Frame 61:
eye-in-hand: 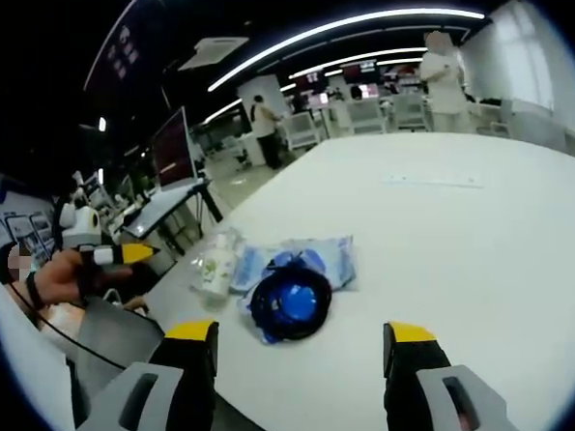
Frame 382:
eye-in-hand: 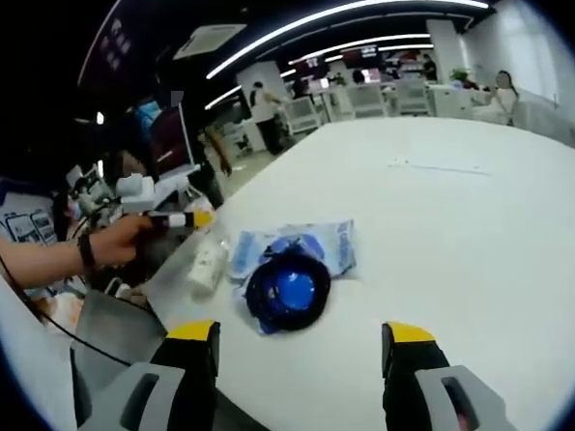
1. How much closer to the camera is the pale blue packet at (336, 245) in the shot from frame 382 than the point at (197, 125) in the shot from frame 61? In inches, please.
154.1
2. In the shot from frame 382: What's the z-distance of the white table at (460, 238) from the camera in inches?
9.1
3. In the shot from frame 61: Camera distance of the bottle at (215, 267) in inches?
12.9
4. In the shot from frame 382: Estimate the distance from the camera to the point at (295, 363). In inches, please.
7.5
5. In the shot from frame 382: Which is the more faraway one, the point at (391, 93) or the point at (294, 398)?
point at (391, 93)
